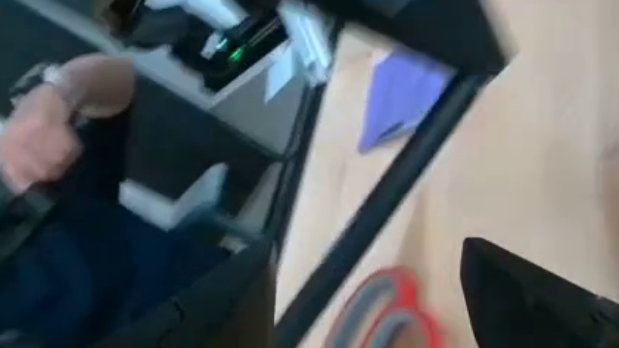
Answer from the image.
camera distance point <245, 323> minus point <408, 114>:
-8 in.
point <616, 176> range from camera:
7 in.
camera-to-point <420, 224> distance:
10 in.
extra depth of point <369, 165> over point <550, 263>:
5 in.
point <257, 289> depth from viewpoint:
3 in.
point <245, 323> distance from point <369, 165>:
9 in.
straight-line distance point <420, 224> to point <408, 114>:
3 in.
